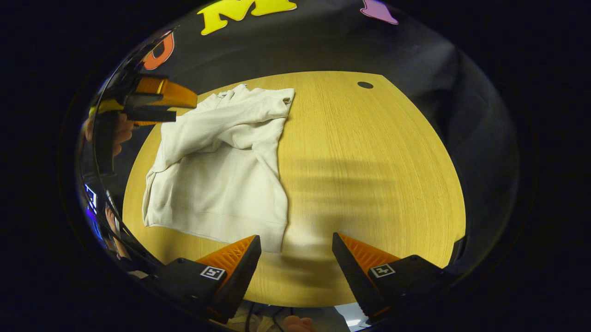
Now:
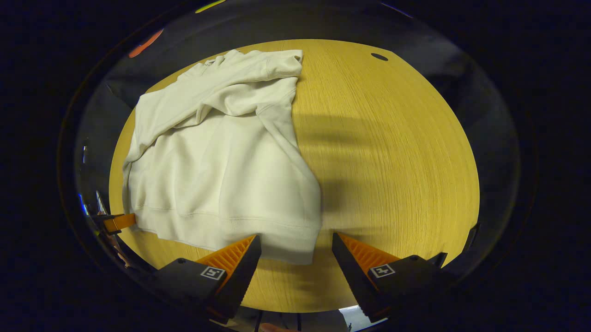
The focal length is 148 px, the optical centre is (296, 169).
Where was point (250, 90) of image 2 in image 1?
[250, 129]
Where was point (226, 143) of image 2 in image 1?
[231, 168]
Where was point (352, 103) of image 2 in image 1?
[325, 137]
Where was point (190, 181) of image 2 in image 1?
[206, 191]
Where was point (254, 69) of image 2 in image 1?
[253, 112]
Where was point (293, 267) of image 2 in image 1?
[267, 256]
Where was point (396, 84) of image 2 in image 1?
[373, 113]
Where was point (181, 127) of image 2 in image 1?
[201, 152]
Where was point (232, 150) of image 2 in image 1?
[235, 172]
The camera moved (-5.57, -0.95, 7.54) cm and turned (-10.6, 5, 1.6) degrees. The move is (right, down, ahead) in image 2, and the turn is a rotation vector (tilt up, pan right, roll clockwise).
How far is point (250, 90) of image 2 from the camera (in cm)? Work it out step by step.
Match in image 1: (250, 129)
Lens distortion: too large to triangulate
Depth by eye ≈ 19.0 cm
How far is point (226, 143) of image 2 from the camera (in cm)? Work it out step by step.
Match in image 1: (231, 168)
Lens distortion: too large to triangulate
Depth by eye ≈ 16.9 cm
